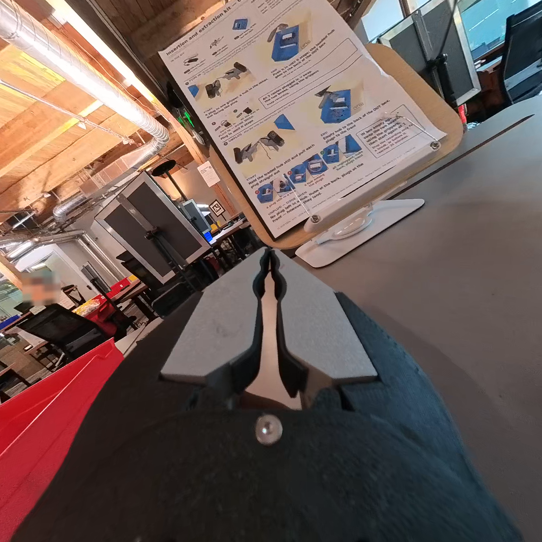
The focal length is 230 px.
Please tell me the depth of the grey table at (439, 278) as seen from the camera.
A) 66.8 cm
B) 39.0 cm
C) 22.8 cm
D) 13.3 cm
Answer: C
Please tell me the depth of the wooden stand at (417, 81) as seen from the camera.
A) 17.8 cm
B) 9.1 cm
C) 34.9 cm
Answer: C
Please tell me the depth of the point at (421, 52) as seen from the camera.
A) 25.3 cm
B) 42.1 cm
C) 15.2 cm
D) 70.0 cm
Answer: D
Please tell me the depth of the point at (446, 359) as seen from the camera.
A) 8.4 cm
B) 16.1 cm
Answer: B
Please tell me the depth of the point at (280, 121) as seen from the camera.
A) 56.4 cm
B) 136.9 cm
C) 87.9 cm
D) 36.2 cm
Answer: D
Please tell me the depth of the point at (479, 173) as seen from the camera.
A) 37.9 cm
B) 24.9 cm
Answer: A
